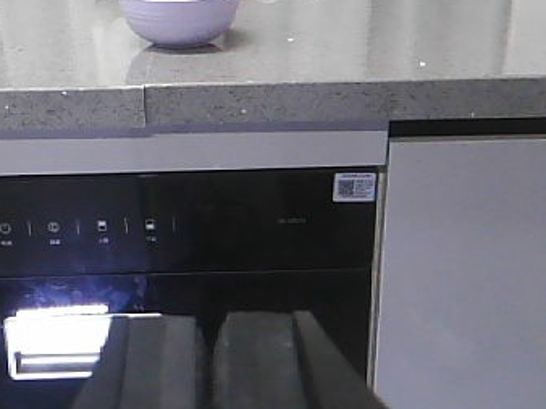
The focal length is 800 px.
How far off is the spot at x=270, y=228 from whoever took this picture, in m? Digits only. 0.79
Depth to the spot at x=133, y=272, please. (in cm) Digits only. 80
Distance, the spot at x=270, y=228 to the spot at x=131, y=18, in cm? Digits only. 26
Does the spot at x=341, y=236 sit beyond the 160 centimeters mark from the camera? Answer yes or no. no
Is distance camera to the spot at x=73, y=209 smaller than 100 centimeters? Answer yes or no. yes
